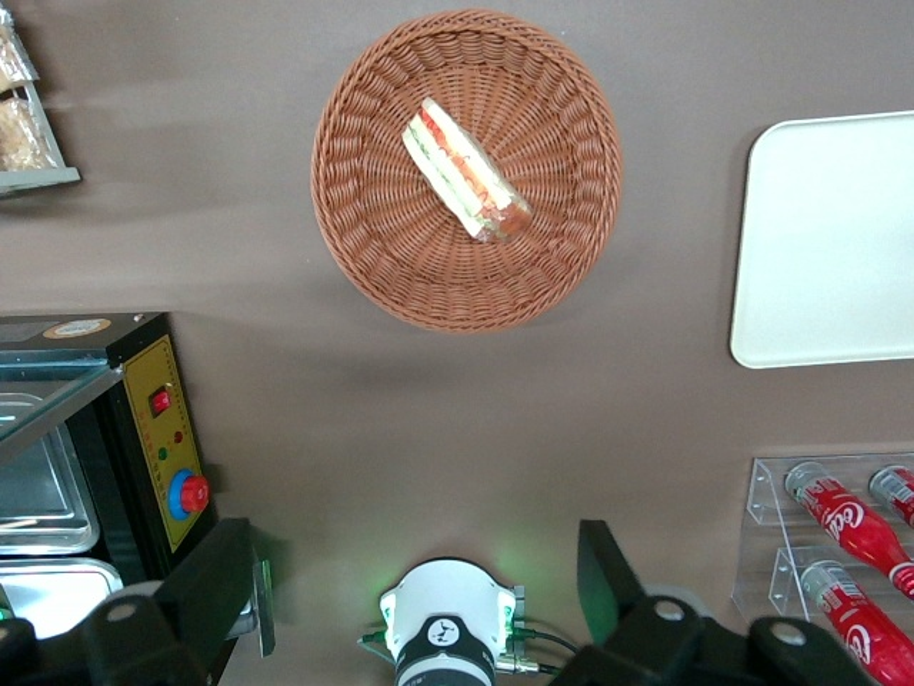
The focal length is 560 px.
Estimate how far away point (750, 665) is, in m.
0.096
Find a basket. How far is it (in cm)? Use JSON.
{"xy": [372, 243], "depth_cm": 58.3}
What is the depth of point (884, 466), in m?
0.693
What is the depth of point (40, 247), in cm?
60.9
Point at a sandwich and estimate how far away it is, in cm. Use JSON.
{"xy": [464, 170], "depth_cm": 47.6}
